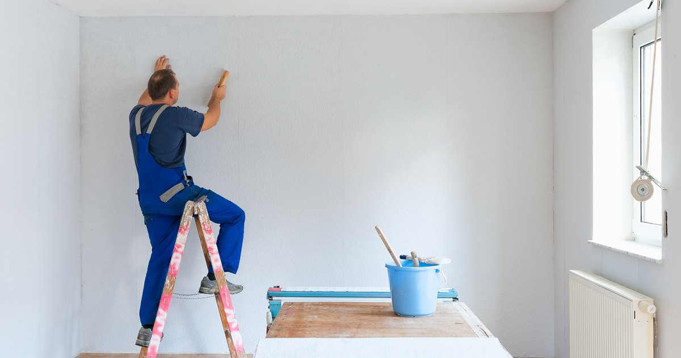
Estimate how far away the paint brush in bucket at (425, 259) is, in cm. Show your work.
Opposite edges: (399, 257), (451, 261)
Real span: about 20.4 cm
Span in the image = sqrt((451 - 399)^2 + (261 - 257)^2) = 52 px
Focal length: about 490 px
Distance = focal length * real span / span in the image = 490 * 20.4 / 52 = 192.2 cm
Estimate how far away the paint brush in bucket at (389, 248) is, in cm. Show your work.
Opposite edges: (375, 226), (400, 266)
Real span: about 19.2 cm
Span in the image = sqrt((400 - 375)^2 + (266 - 226)^2) = 47 px
Distance = focal length * real span / span in the image = 490 * 19.2 / 47 = 200.2 cm
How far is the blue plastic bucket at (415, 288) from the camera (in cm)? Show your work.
Opposite edges: (410, 260), (410, 317)
Real span: about 20.8 cm
Span in the image = 317 - 260 = 57 px
Distance = focal length * real span / span in the image = 490 * 20.8 / 57 = 178.8 cm
